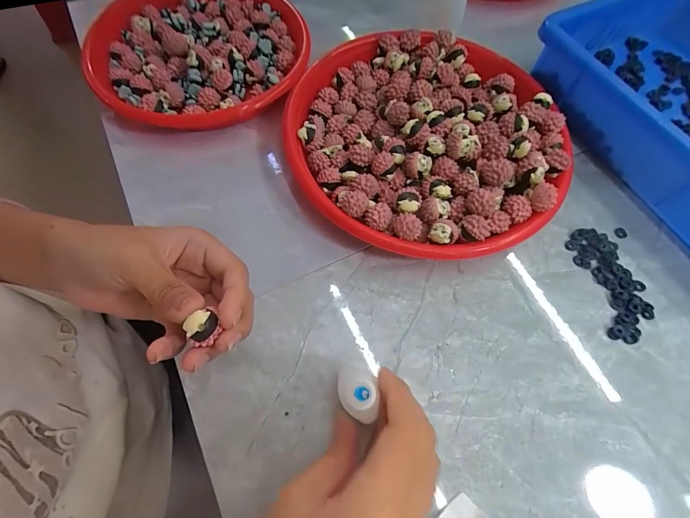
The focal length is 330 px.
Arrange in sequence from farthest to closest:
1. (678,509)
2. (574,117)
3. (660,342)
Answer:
(574,117)
(660,342)
(678,509)

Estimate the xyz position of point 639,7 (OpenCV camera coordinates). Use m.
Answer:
(0.308, -0.264, 0.349)

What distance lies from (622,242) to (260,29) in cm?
38.2

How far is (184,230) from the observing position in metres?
0.209

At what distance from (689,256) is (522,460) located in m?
0.225

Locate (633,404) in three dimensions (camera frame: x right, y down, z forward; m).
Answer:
(0.197, 0.099, 0.227)

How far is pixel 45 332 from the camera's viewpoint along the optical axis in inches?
10.16

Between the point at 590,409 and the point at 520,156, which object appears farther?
the point at 520,156

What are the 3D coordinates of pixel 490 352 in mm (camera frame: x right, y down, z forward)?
(103, 66, 235)

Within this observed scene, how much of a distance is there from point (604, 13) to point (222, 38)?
0.375m

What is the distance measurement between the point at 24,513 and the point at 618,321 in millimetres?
412

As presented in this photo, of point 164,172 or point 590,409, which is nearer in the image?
point 590,409

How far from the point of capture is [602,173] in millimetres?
306

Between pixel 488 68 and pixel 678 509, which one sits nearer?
pixel 678 509

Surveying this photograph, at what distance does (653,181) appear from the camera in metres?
0.280

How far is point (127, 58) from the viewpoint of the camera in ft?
0.998

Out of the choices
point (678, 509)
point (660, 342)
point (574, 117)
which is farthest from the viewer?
point (574, 117)

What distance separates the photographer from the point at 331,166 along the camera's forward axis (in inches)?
10.63

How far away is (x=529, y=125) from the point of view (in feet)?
0.895

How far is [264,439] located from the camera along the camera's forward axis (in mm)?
207

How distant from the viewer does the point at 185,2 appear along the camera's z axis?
329 mm

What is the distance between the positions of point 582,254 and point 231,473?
29.9 centimetres

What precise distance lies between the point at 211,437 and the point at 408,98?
0.980 feet
